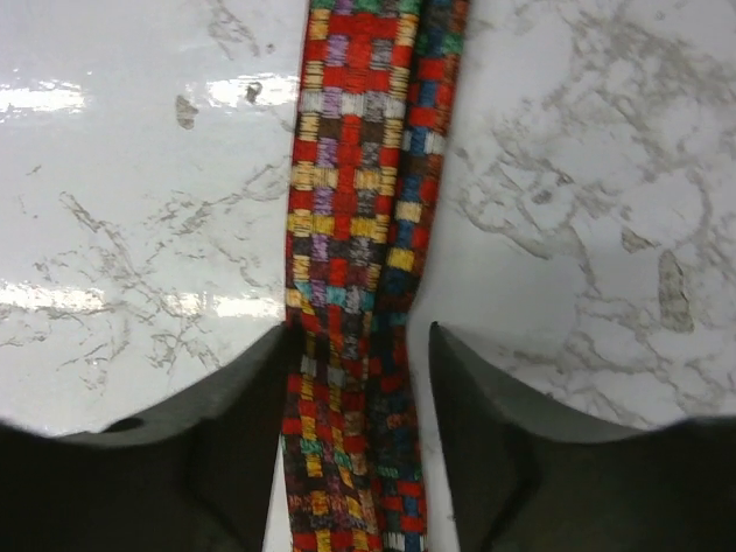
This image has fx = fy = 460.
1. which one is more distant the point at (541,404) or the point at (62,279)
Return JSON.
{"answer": "point at (62,279)"}
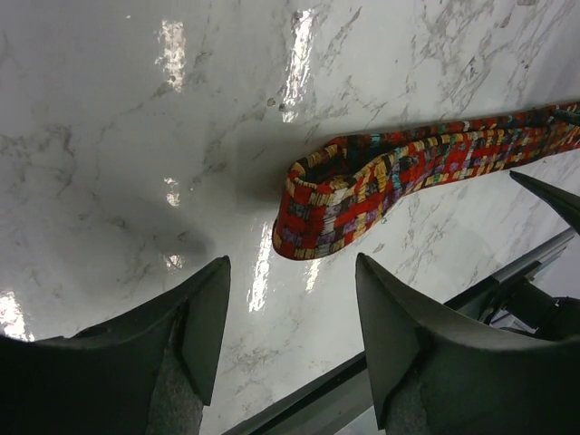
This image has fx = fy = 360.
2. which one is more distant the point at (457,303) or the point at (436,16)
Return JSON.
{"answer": "point at (457,303)"}
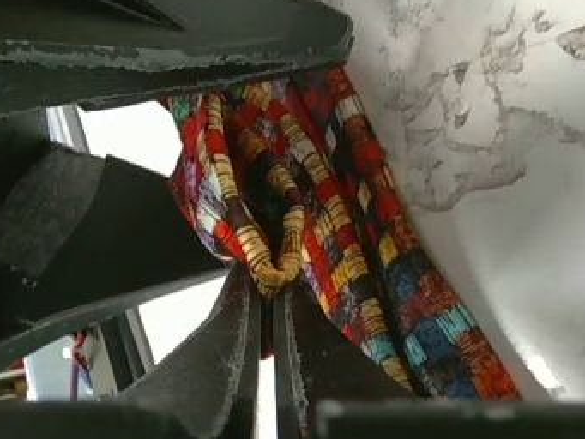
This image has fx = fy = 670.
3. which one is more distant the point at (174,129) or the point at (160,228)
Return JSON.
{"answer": "point at (174,129)"}
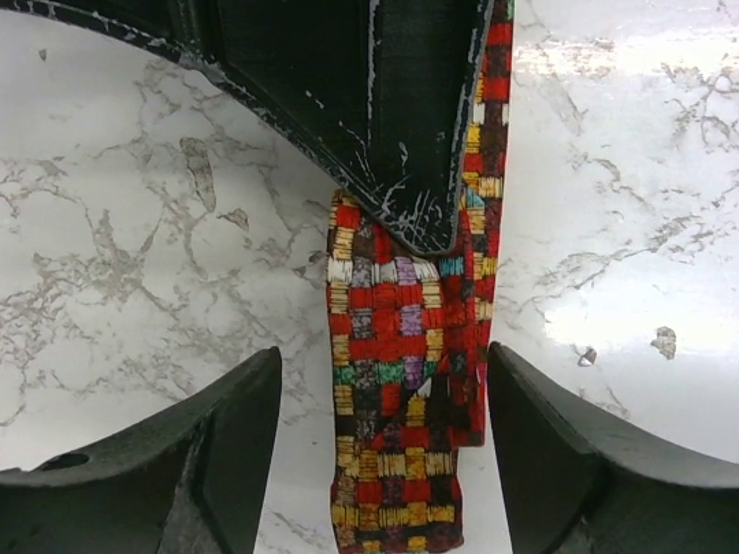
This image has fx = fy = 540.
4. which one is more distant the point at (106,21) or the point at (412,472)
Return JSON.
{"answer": "point at (412,472)"}
